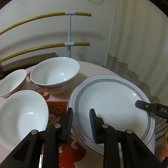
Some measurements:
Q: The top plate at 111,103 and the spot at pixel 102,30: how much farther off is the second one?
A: ~1.016 metres
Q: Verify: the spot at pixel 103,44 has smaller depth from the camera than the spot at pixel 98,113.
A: no
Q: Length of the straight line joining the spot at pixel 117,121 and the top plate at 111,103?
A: ~0.048 metres
